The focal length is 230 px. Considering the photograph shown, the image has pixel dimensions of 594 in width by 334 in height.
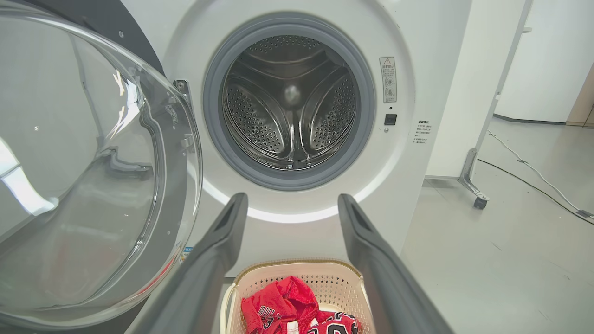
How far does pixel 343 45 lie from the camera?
1.176 ft

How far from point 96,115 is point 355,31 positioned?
353 mm

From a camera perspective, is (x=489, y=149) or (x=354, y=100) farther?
(x=489, y=149)

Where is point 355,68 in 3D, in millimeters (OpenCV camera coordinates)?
(98, -157, 371)

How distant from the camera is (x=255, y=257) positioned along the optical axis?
0.54 meters

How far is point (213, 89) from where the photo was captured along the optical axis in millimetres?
394

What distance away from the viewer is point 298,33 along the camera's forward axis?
1.145ft

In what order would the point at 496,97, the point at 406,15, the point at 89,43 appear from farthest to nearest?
the point at 496,97, the point at 406,15, the point at 89,43

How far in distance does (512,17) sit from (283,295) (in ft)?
3.78

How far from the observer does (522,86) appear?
2415 millimetres

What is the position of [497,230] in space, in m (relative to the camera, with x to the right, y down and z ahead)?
(0.730, 0.236, 0.803)

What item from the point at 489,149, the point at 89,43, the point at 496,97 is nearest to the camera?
the point at 89,43

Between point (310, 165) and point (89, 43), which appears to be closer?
point (89, 43)

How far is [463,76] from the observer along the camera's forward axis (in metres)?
0.85

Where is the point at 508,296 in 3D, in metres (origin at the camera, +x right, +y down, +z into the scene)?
(0.549, 0.338, 0.562)

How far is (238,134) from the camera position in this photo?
1.473ft

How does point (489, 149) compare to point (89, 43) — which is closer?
point (89, 43)

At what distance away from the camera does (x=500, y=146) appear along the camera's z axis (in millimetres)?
1699

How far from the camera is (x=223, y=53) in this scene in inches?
14.41

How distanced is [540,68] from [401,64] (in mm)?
3166

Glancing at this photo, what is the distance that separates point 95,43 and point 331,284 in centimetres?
54.6

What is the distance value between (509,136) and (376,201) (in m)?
2.29

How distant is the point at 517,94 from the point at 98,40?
359.0cm
